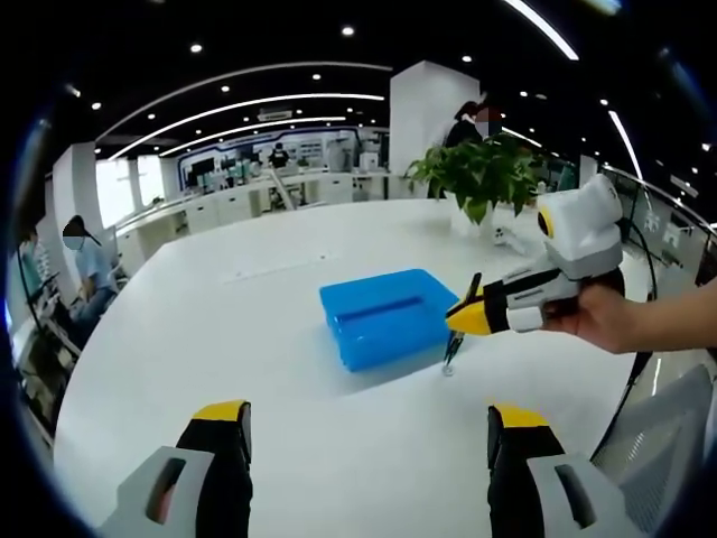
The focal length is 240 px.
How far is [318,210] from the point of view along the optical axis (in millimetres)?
952

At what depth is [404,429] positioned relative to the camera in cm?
20.2

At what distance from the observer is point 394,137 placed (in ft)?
9.31

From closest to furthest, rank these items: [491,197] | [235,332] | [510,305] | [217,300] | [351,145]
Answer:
[510,305]
[235,332]
[217,300]
[491,197]
[351,145]

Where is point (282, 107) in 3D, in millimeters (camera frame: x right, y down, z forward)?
(-1833, -3823, 3640)

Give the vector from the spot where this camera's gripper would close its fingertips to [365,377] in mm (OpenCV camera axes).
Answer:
(-8, 44, 144)

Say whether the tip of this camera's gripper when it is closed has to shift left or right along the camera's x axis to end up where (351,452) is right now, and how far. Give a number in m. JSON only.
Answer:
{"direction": "left", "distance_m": 0.021}

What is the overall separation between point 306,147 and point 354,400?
17.618 ft

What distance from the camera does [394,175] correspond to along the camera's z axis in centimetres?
275.6

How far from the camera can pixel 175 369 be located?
243 millimetres

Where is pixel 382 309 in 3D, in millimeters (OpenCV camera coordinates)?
(20, 33, 363)

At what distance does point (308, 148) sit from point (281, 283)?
5086 millimetres

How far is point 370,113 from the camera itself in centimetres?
412.0

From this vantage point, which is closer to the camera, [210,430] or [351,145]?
[210,430]

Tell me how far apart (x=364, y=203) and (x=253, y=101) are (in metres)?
4.13

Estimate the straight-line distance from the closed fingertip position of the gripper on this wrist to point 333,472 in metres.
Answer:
0.12

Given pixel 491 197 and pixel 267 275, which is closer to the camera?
pixel 267 275

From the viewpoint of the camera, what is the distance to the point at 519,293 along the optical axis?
0.574ft

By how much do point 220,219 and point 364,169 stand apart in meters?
2.01

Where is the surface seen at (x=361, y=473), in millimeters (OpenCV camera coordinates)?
(-8, 164, 163)

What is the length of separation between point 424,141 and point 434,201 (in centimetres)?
191.9

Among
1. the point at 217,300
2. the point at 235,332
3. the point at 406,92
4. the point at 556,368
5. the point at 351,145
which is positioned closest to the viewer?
the point at 556,368

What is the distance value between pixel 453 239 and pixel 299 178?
2.46 m

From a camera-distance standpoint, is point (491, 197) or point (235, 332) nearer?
point (235, 332)

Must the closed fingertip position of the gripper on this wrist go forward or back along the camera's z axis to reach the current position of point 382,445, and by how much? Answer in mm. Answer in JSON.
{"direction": "forward", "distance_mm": 72}

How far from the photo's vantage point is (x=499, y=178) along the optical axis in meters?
0.49

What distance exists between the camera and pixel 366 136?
174.67 inches
